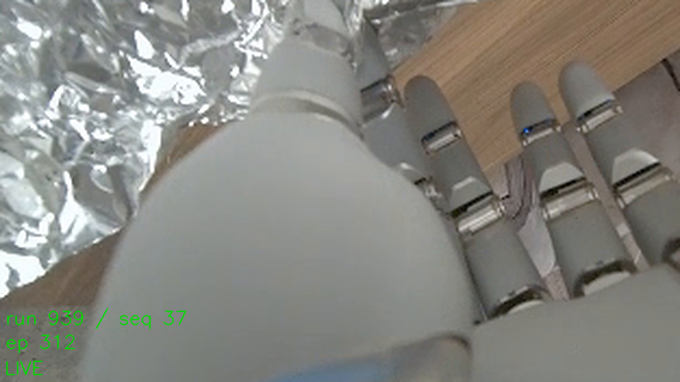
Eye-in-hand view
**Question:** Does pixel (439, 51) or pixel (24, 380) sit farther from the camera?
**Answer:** pixel (24, 380)

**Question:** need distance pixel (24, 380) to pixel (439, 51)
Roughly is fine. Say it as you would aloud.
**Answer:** sixty-five centimetres

